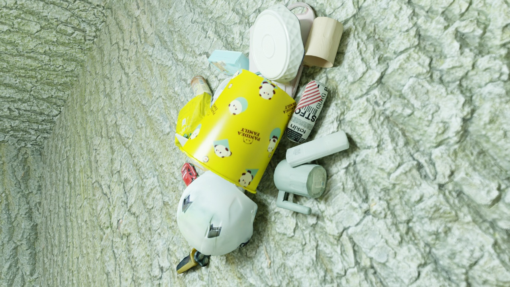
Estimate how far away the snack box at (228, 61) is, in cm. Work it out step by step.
Opposite edges: (207, 60), (248, 64)
Actual size ≈ 13.9 cm
Size in pixels = √((248 - 207)² + (64 - 60)²) = 41 px
Focal length ≈ 370 px
Distance from the camera = focal length × actual size / size in pixels = 370 × 13.9 / 41 = 125.4 cm
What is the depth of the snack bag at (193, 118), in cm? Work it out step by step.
Opposite edges: (206, 92), (178, 133)
Actual size ≈ 17.7 cm
Size in pixels = √((206 - 178)² + (133 - 92)²) = 50 px
Distance from the camera = focal length × actual size / size in pixels = 370 × 17.7 / 50 = 131.0 cm
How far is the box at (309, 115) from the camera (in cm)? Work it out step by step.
Opposite edges: (320, 82), (293, 141)
Actual size ≈ 16.8 cm
Size in pixels = √((320 - 293)² + (141 - 82)²) = 65 px
Distance from the camera = focal length × actual size / size in pixels = 370 × 16.8 / 65 = 95.6 cm
